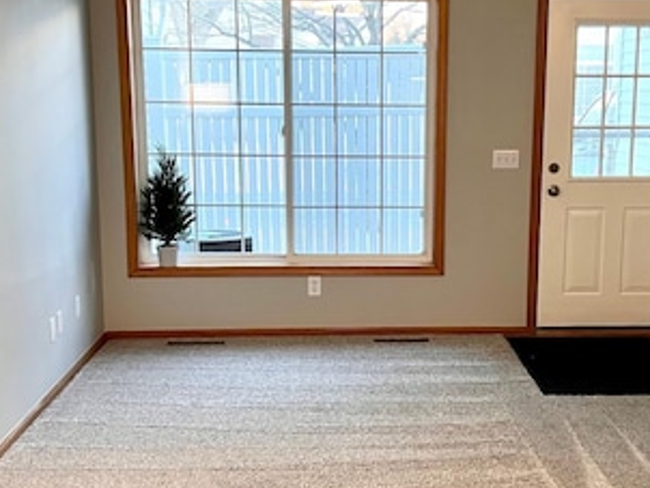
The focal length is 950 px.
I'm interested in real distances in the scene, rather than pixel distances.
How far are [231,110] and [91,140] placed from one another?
79 cm

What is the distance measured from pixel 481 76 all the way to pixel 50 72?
2.30m

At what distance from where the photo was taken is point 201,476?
3557 mm

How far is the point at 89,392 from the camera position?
15.1 feet

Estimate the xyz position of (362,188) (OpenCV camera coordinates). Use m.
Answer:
(0.23, -0.33, 5.62)

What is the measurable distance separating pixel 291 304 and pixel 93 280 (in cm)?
112

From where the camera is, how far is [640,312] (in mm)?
5610

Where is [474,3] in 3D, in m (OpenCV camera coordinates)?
(0.84, -1.34, 5.33)

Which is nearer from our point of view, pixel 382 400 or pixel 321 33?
pixel 382 400

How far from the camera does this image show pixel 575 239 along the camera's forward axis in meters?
5.54

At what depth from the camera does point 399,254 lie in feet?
18.6

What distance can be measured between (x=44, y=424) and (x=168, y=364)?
101 cm

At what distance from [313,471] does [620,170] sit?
2.91 metres

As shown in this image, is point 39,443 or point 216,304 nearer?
point 39,443

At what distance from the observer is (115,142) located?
17.9 feet

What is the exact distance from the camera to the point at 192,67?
5.50 metres

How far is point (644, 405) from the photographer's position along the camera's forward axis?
428 centimetres

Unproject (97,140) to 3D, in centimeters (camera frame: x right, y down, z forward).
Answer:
(-125, -57, 544)

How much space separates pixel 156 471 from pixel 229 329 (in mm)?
2063

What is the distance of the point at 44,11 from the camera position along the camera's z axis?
14.8 ft
